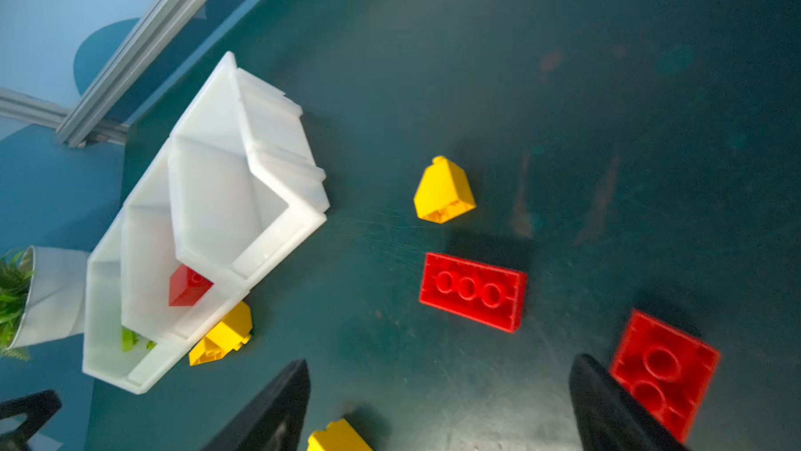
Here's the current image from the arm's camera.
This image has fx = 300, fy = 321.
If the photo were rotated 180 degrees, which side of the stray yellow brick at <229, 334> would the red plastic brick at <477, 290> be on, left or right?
left

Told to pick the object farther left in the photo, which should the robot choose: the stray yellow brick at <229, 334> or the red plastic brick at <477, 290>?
the stray yellow brick

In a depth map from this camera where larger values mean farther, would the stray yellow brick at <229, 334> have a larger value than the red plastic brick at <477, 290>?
yes

